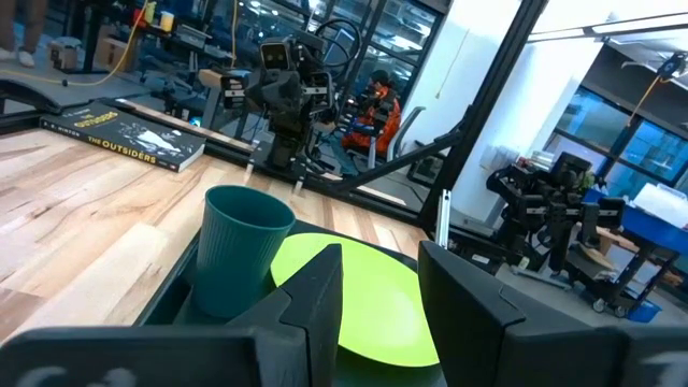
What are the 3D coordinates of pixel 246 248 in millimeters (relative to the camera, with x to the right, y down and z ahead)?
(-82, 42, 285)

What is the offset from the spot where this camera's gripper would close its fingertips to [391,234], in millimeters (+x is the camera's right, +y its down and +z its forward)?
(81, 58, 602)

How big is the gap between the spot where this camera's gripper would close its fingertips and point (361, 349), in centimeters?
26.4

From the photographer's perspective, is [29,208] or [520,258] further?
[520,258]

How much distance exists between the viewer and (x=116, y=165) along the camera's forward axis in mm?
520

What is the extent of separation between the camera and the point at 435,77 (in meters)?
4.68

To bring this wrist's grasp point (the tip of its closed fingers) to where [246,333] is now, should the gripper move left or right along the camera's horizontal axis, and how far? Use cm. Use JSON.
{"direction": "left", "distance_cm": 2.0}

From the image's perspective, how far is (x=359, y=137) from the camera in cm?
323.0

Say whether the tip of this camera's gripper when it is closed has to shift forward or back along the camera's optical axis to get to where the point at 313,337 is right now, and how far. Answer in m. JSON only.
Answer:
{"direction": "back", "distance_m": 0.049}

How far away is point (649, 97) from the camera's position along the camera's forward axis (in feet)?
14.03

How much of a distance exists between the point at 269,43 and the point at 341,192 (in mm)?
350

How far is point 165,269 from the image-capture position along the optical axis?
35.7cm

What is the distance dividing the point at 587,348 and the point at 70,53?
458.3 cm

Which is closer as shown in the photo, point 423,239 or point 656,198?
point 423,239

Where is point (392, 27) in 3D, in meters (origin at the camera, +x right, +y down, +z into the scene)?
(0.604, -2.249, 4.593)

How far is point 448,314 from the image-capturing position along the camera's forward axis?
0.08 m

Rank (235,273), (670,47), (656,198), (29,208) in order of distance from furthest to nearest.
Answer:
(670,47), (656,198), (29,208), (235,273)

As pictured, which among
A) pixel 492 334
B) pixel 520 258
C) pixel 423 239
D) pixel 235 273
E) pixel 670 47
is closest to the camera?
pixel 492 334

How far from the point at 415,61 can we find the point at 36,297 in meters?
4.94

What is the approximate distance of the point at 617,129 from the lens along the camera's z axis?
14.458 ft

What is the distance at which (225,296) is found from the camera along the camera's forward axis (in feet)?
1.00

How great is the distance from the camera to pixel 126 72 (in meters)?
3.72

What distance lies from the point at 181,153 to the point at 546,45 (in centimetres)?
486.2

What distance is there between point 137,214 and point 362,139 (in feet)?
9.48

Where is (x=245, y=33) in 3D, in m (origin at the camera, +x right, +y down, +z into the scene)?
(-1.209, -1.943, 4.120)

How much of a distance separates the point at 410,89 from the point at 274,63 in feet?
14.72
